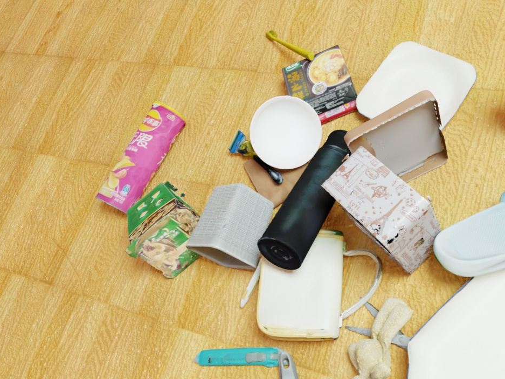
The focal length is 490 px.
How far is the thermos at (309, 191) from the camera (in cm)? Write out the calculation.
Opposite edges: (346, 131), (265, 258)
Actual span across the view ≈ 22.7 cm
Span in the image = √((346 - 265)² + (258 - 131)²) = 151 px
Depth = focal length × actual span / span in the image = 490 × 22.7 / 151 = 73.7 cm
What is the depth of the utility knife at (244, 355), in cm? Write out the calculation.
Opposite edges: (196, 355), (278, 357)
Actual span across the view ≈ 12.4 cm
Span in the image = √((278 - 196)² + (357 - 355)²) = 82 px
Depth = focal length × actual span / span in the image = 490 × 12.4 / 82 = 74.1 cm
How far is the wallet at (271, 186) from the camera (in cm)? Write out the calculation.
Opposite edges: (243, 165), (307, 165)
Actual span across the view ≈ 11.1 cm
Span in the image = 307 - 243 = 64 px
Depth = focal length × actual span / span in the image = 490 × 11.1 / 64 = 85.0 cm
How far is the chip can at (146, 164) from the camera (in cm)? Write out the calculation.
Opposite edges: (171, 108), (111, 206)
Actual span across the view ≈ 21.5 cm
Span in the image = √((171 - 111)² + (206 - 108)²) = 115 px
Depth = focal length × actual span / span in the image = 490 × 21.5 / 115 = 91.6 cm
